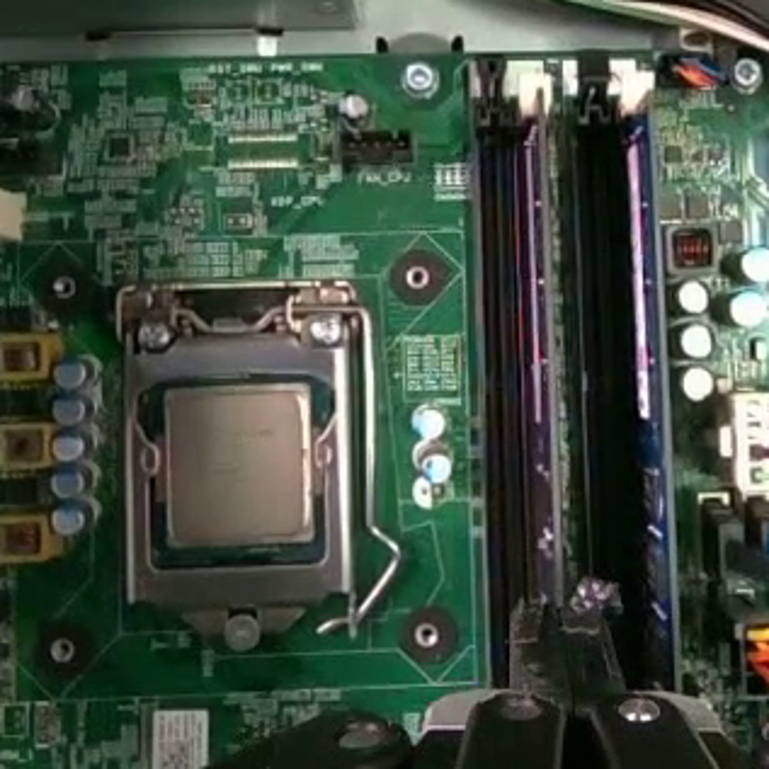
1. Can you tell how far the green motherboard is from the camera? (Unit: centimetres)
Approx. 20.1 cm.
2. To grasp the processor socket at 238,437, what opening width is needed? (Unit: centimetres)
Approx. 3.0 cm.
3. Camera-to-processor socket at 238,437 range? (Unit: centimetres)
Approx. 19.8 cm.
